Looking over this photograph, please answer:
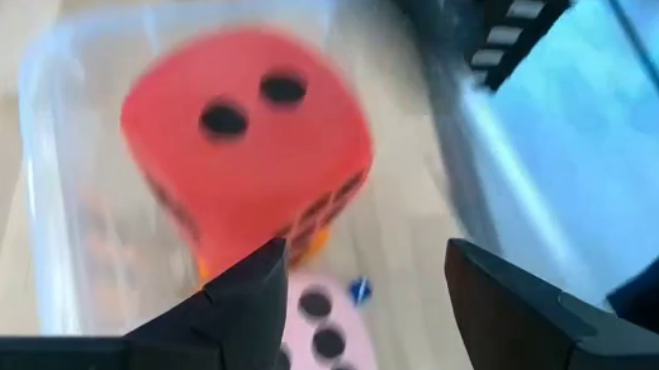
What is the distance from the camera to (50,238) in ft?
0.895

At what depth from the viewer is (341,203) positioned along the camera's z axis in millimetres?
182

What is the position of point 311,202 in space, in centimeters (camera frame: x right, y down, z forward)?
(-0.7, 0.6, 15.3)

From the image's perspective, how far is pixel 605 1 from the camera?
76.92 inches

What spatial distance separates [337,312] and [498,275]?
0.444ft

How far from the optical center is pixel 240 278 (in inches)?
3.17

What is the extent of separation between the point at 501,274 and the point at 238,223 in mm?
90

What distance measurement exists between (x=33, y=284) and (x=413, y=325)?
26.2cm

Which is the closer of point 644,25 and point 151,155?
point 151,155

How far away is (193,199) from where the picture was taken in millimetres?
140

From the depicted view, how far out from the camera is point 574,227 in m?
1.311

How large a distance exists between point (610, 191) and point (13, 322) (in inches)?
64.93

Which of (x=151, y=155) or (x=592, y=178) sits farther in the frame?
(x=592, y=178)

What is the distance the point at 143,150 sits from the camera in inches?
5.63

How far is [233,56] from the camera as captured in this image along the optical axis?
0.524 ft

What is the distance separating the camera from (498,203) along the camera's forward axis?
0.380m

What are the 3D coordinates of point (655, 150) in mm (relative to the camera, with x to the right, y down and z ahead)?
(1250, -133, 1566)

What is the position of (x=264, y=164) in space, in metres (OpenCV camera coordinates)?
(-0.023, -0.007, 0.144)

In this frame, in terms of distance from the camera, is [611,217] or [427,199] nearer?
[427,199]

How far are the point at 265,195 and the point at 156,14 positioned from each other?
0.373 feet

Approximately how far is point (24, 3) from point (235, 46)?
310mm

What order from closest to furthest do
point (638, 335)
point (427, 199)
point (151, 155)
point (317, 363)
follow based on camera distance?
point (638, 335) < point (151, 155) < point (317, 363) < point (427, 199)

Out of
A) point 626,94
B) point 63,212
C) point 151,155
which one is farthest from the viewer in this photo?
point 626,94
